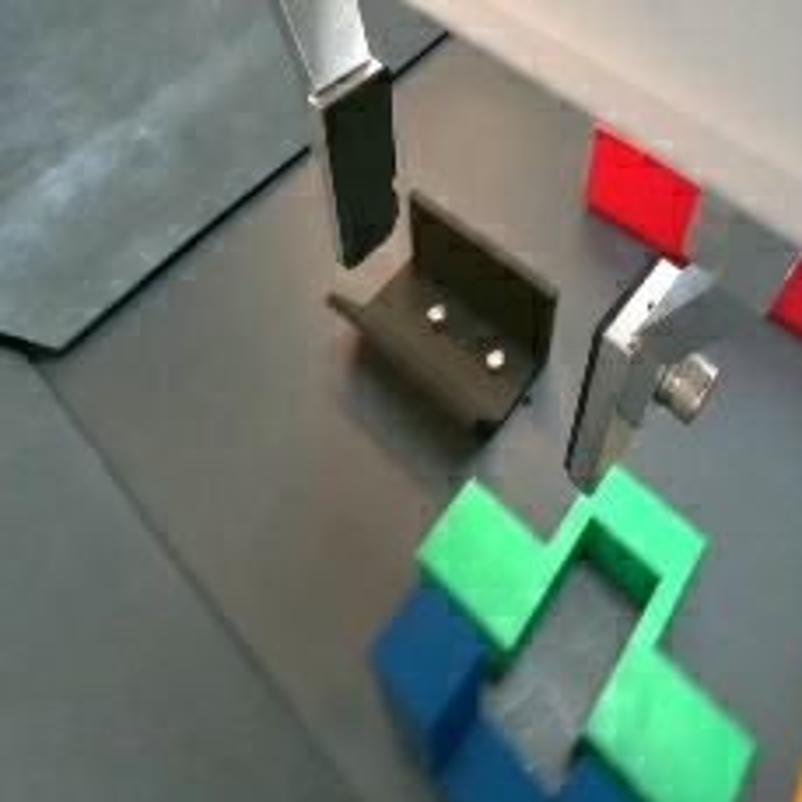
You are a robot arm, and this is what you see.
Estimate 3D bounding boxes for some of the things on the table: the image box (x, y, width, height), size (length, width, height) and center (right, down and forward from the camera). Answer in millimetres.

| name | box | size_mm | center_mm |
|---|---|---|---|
| blue plastic block | [371, 581, 112, 193] | [33, 32, 100] | [13, 101, 220] |
| black metal bracket | [329, 189, 228, 249] | [118, 86, 47] | [27, -29, 358] |

